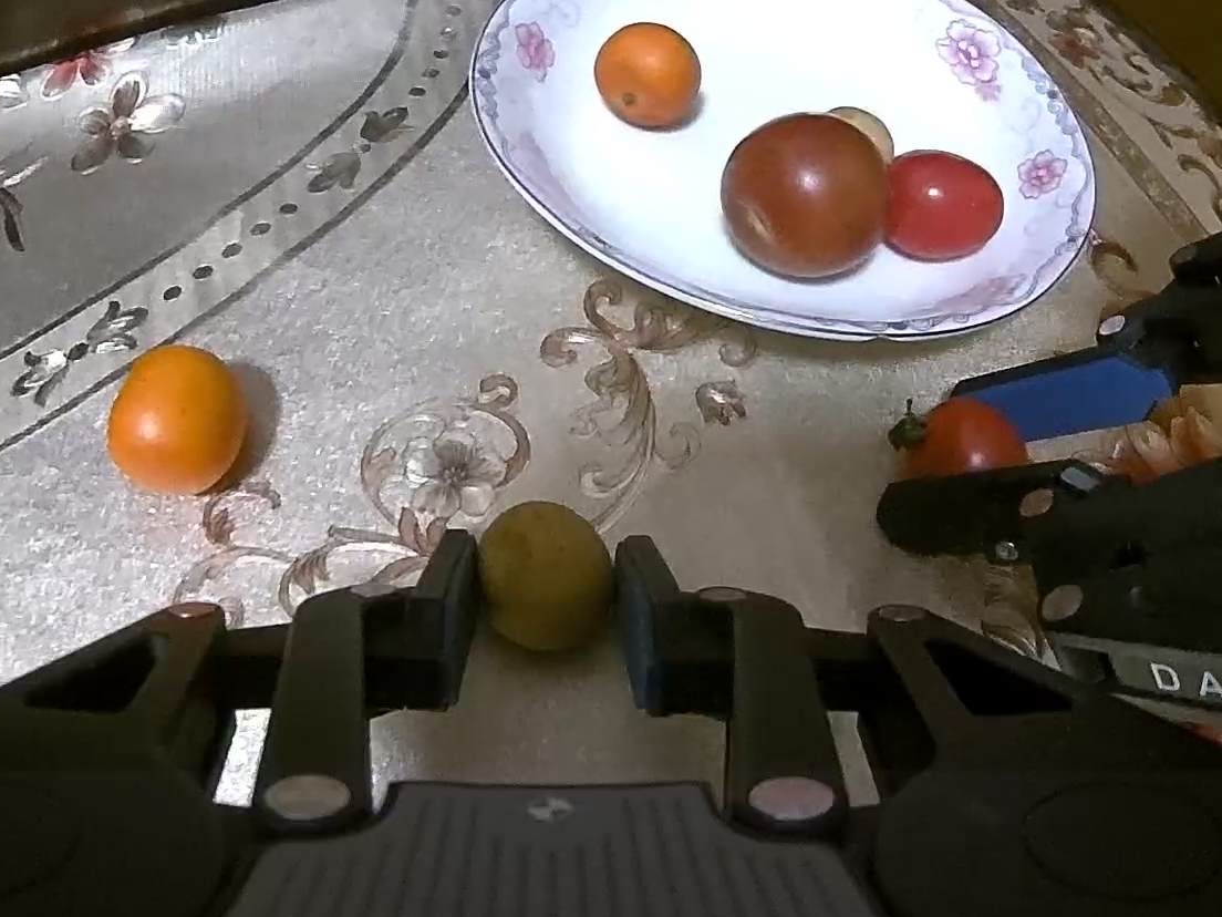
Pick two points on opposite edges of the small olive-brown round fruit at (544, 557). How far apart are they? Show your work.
Physical span ≈ 2.9 cm
Opposite edges: (539, 501), (554, 656)
Apparent span = √((554 − 539)² + (656 − 501)²) = 156 px
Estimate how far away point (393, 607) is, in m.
0.11
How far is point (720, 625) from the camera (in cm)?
10.5
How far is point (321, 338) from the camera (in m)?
0.20
